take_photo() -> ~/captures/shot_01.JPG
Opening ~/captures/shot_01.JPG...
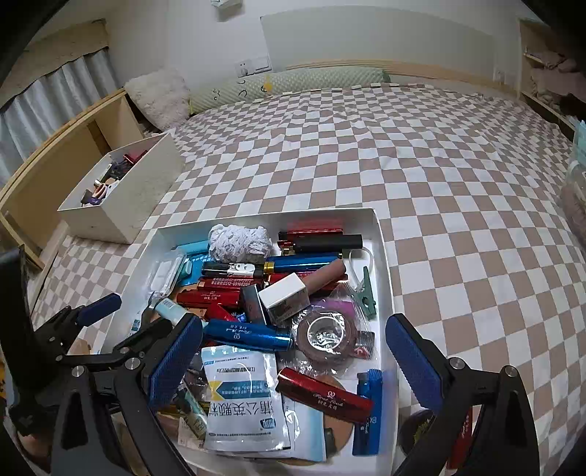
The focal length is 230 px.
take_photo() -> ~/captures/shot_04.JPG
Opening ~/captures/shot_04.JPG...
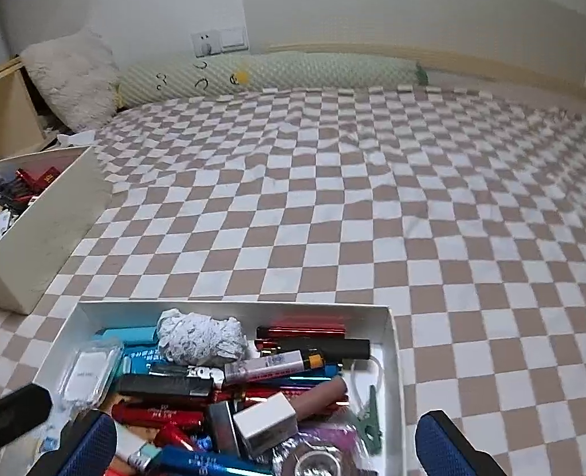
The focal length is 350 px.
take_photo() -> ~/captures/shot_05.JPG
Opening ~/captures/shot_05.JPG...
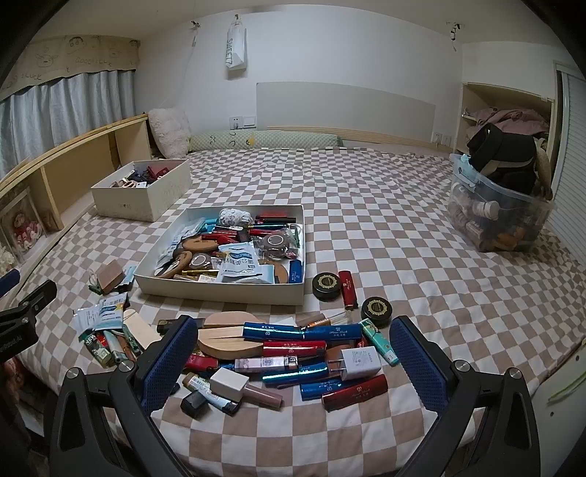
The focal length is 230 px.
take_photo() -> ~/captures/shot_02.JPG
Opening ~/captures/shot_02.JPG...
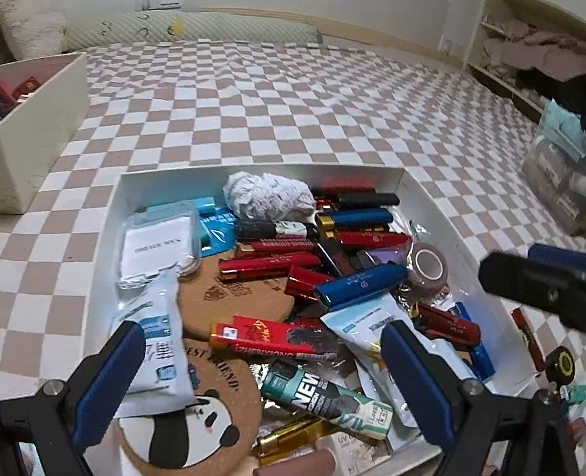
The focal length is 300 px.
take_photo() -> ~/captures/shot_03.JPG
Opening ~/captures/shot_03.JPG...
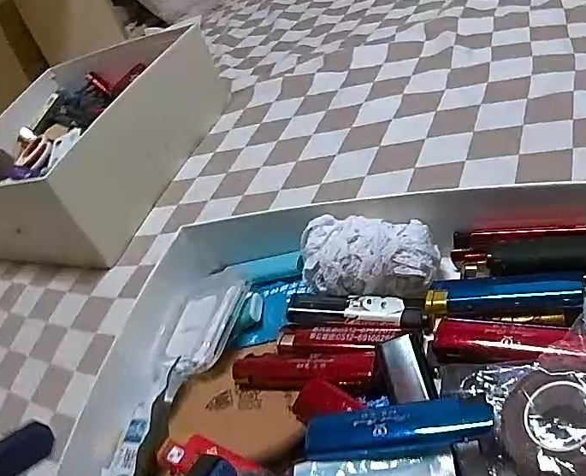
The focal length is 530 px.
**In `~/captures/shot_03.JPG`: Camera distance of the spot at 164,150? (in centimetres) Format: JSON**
{"result_cm": 54.2}

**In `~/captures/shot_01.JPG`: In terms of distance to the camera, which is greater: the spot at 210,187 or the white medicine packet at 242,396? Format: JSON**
{"result": "spot at 210,187"}

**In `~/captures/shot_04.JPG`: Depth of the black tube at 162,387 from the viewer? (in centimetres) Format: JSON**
{"result_cm": 24.8}

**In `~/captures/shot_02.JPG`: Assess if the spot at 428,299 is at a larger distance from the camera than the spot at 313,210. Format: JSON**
{"result": false}

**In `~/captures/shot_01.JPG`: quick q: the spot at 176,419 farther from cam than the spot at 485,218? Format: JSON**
{"result": false}

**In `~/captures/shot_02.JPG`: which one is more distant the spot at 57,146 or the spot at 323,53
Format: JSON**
{"result": "spot at 323,53"}

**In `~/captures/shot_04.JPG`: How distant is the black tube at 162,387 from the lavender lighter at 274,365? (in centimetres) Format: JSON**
{"result_cm": 9.2}

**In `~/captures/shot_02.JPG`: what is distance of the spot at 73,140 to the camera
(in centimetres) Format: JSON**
{"result_cm": 34.2}

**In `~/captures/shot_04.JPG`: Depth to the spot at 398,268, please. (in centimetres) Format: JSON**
{"result_cm": 37.7}

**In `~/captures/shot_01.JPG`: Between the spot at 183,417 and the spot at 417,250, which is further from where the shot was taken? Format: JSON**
{"result": "spot at 417,250"}

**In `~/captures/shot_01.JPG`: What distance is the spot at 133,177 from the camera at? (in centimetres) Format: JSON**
{"result_cm": 35.3}

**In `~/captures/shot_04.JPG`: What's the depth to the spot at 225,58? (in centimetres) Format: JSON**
{"result_cm": 95.2}

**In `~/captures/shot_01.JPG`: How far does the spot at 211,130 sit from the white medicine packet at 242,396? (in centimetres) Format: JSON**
{"result_cm": 75.7}

